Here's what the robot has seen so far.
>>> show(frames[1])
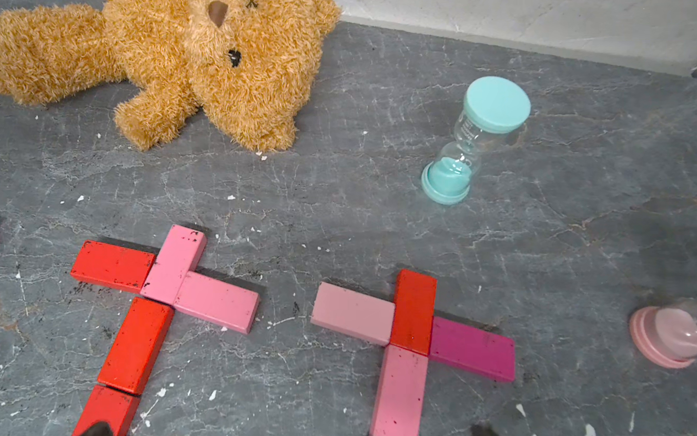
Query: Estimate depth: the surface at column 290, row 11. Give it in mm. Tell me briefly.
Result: About 296 millimeters.
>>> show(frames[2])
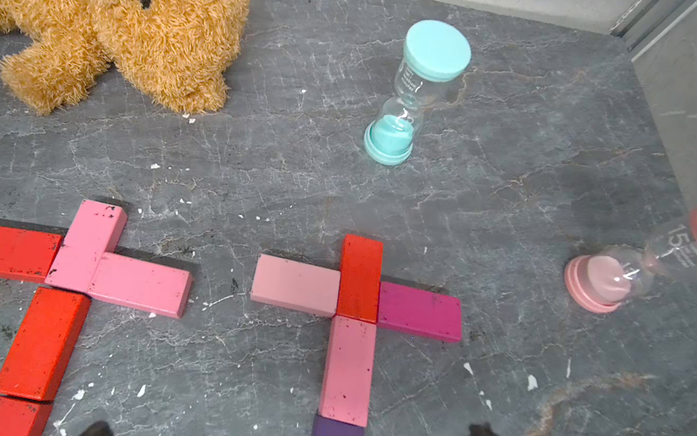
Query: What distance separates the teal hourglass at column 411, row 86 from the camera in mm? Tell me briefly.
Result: Approximately 259 millimeters.
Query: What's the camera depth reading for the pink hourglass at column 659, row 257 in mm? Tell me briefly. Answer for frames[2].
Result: It's roughly 258 millimeters from the lens.
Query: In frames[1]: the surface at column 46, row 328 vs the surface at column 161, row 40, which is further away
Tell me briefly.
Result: The surface at column 161, row 40 is the farther one.
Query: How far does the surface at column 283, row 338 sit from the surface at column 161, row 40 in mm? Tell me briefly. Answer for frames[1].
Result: They're about 266 millimeters apart.
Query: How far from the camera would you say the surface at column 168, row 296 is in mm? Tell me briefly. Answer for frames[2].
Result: I'd say 216 millimeters.
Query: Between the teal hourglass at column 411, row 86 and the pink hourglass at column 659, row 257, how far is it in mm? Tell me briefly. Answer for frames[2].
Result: Just about 189 millimeters.
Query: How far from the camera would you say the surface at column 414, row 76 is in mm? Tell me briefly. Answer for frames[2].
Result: The surface at column 414, row 76 sits about 251 millimeters away.
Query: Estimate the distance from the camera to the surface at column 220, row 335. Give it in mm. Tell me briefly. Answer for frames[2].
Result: Roughly 228 millimeters.
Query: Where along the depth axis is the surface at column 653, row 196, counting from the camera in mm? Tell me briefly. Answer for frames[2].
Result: It's about 382 millimeters away.
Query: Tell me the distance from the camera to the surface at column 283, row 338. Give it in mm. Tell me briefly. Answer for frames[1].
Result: It's roughly 265 millimeters from the lens.
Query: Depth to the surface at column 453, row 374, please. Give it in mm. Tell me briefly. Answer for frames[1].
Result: 275 millimeters, roughly.
